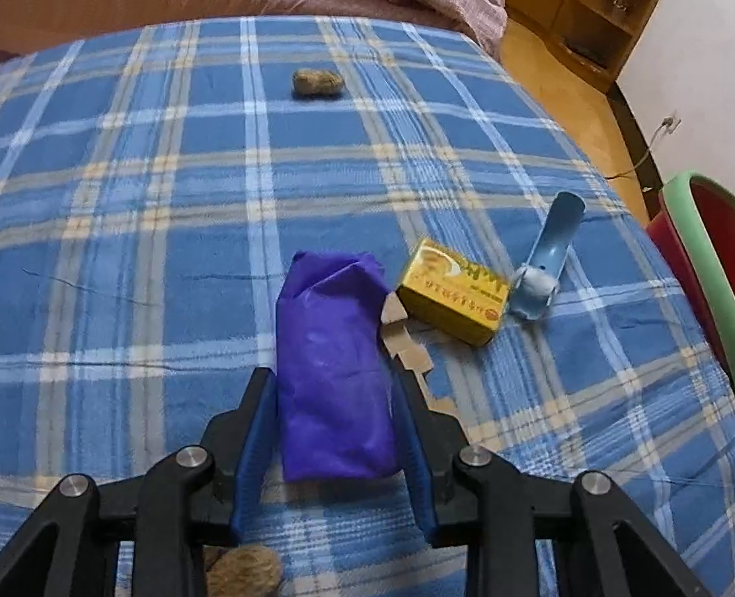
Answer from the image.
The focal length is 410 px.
additional distance the surface at (572,323) beyond the surface at (203,426) - 53 mm
the surface at (211,557) z distance from camera - 92 mm
lens-to-surface at (247,469) distance - 77 mm
3D dist the surface at (211,557) to the surface at (381,543) - 52 mm
est. distance the surface at (459,209) to the surface at (203,426) - 152 mm
measured depth of the surface at (472,477) - 75 mm
the surface at (459,209) camera range - 197 mm
